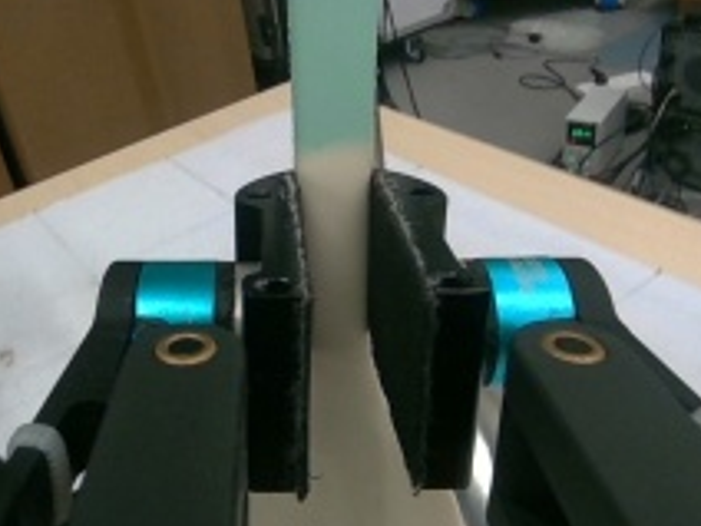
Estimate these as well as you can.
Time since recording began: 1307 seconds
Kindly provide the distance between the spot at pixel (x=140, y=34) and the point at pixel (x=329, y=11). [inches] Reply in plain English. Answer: Around 81.7 inches, point to point.
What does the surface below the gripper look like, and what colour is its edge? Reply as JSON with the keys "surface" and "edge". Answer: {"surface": "white tabletop", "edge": "light wood colour"}
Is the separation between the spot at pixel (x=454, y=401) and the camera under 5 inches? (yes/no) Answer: Yes
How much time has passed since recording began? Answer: 1307 seconds
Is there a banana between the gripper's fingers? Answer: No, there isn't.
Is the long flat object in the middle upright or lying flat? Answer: Upright
